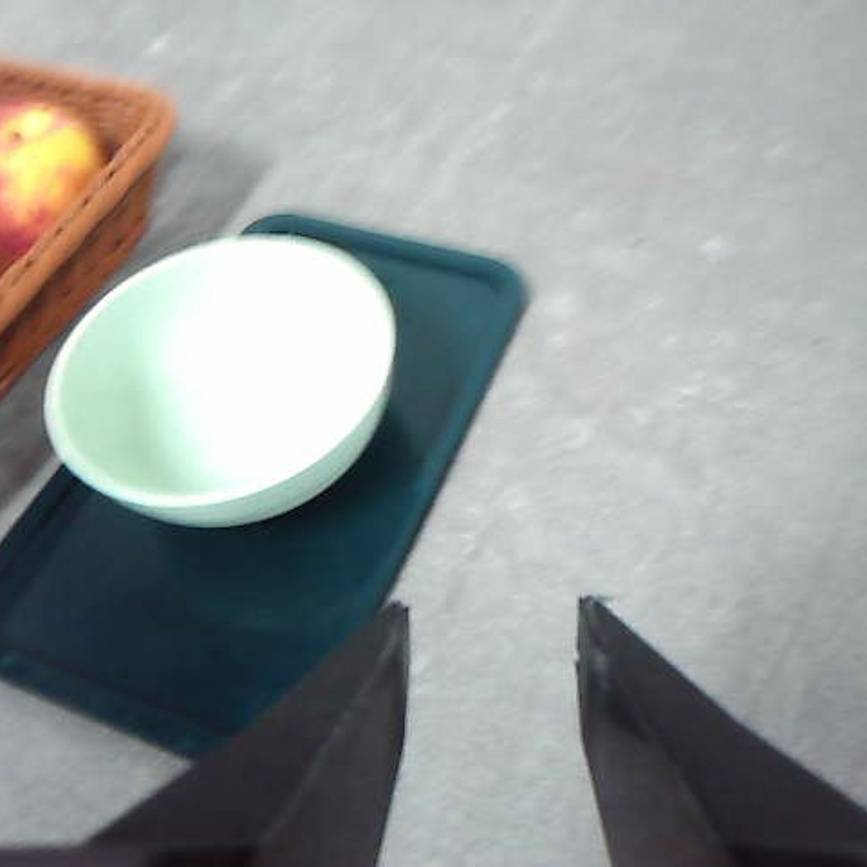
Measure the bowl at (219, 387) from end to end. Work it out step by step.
Actual size ≈ 12.8 cm
Edge pixels: (51, 370), (388, 389)
Size in pixels = √((388 − 51)² + (389 − 370)²) = 338 px
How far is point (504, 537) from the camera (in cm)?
34.3
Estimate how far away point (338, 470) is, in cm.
31.8
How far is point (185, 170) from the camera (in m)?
0.49
